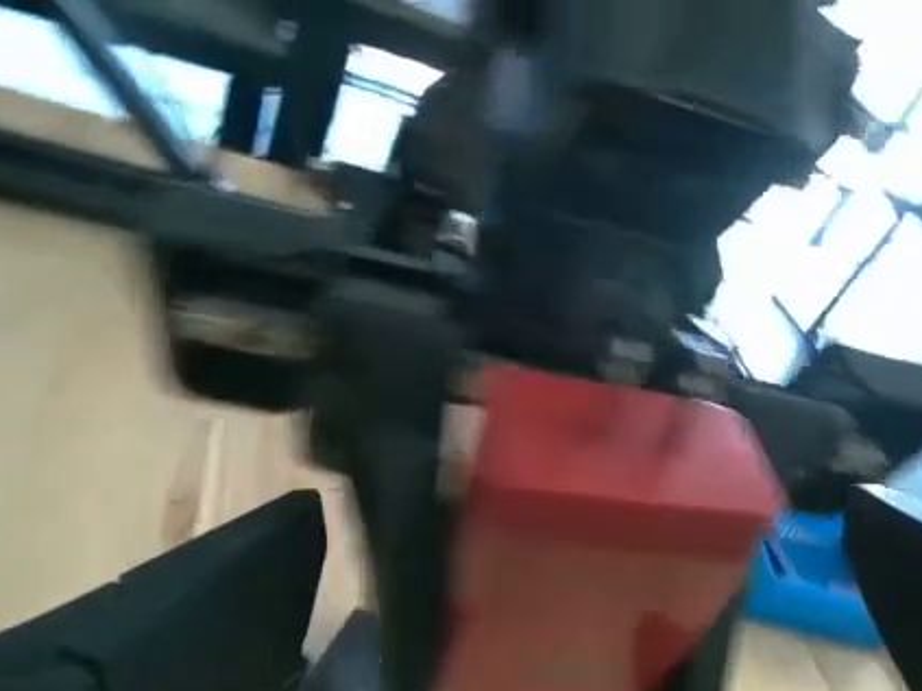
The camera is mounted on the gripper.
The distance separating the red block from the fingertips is 0.5 cm.
